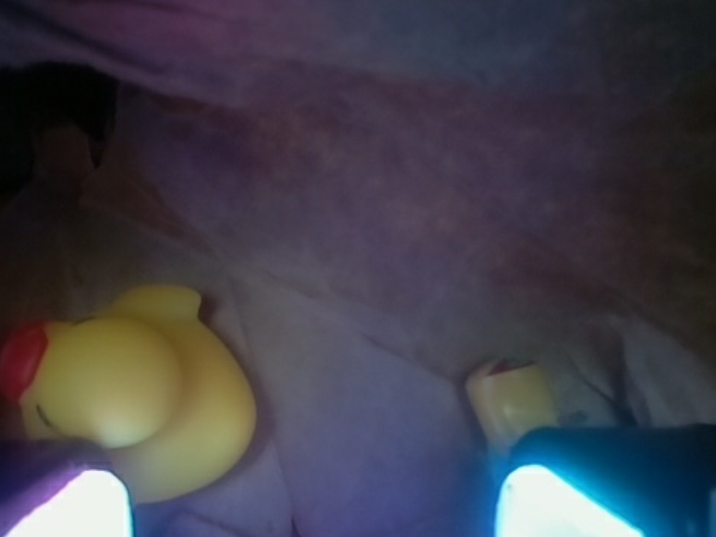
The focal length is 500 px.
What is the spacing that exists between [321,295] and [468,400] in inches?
1.27

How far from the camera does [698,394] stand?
0.280ft

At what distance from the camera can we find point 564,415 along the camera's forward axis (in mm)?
89

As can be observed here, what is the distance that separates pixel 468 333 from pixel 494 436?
0.061 ft

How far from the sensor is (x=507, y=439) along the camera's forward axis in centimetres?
8.0

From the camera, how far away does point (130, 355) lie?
6.8 centimetres

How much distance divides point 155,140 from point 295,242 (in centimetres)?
3.0

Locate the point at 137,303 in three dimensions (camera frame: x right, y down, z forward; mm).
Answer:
(-37, 6, 80)

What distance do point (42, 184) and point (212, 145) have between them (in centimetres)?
3.3

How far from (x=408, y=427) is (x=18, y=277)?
7.3 centimetres

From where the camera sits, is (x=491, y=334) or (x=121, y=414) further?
(x=491, y=334)

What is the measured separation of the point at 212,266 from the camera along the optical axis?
88mm

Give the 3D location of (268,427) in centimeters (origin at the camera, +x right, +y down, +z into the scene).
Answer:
(-1.5, 2.7, 8.2)

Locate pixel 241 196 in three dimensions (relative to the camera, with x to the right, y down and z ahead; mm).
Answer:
(-21, -13, 88)

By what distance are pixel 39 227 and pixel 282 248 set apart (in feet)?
0.14

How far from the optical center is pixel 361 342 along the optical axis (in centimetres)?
9.0

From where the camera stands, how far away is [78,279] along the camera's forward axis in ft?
0.27

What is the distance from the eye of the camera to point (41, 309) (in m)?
0.08

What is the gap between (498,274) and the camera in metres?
0.09
